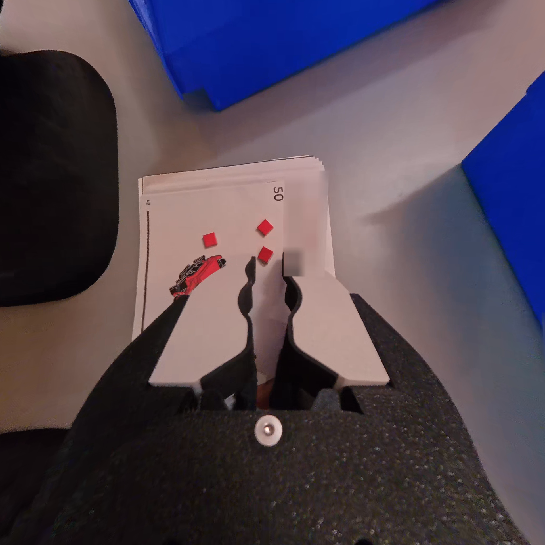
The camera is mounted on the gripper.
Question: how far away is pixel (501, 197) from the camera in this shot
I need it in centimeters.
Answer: 13.1

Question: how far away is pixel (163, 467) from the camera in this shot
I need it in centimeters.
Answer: 4.4

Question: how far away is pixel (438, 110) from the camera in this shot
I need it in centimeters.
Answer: 16.2

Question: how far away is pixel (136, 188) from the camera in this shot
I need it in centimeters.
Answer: 16.6

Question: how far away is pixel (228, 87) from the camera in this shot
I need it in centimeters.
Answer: 15.3

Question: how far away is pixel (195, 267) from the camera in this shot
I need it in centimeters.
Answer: 15.4

